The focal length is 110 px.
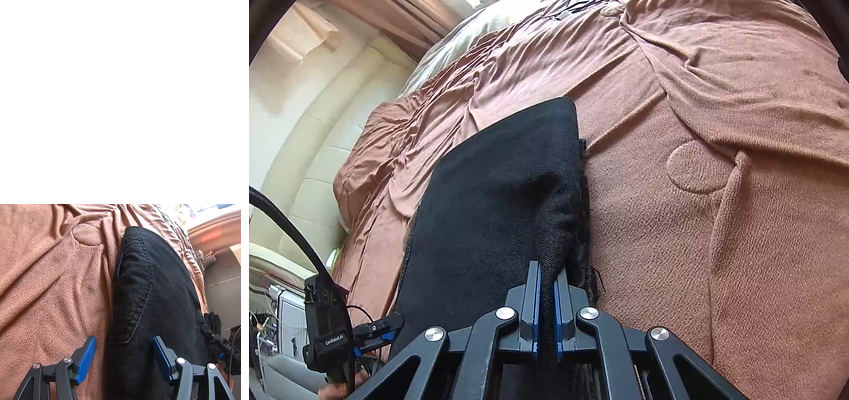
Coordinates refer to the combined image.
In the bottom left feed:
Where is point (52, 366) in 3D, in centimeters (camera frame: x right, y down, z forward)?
(-5.2, 4.8, 6.3)

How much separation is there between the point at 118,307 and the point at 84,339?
48 millimetres

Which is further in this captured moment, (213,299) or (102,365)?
(213,299)

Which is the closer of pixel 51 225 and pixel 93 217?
pixel 51 225

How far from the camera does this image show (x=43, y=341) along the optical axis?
0.268 feet

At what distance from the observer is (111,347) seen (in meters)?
0.10

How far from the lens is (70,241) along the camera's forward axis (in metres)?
0.12

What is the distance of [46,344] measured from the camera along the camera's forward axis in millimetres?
83

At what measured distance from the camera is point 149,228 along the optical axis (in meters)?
0.33

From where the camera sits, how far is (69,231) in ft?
0.42

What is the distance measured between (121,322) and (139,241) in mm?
124

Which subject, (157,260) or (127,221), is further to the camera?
(127,221)

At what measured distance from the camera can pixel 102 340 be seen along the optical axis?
4.79 inches

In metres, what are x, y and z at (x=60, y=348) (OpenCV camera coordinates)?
(-0.057, 0.043, 0.091)

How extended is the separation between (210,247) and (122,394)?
201.6 cm

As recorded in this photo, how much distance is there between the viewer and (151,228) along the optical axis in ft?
1.13

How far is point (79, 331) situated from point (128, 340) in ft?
0.17
